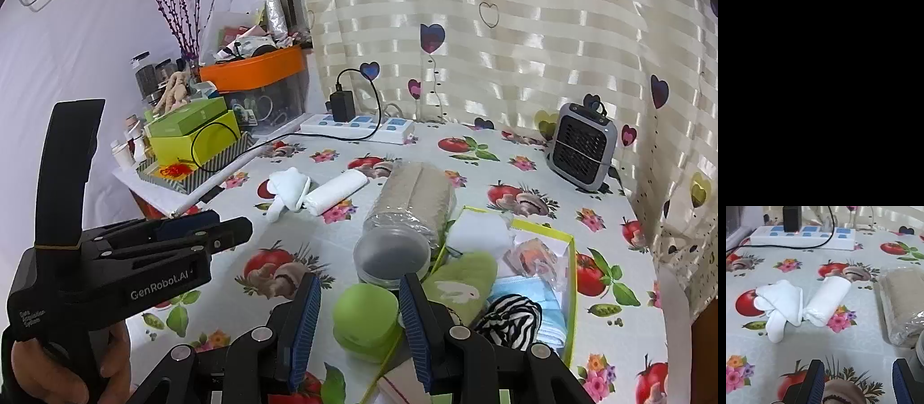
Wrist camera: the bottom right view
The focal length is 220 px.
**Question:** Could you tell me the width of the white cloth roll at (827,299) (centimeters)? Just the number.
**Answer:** 4.0

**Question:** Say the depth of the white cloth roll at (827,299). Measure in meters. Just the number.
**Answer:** 0.320

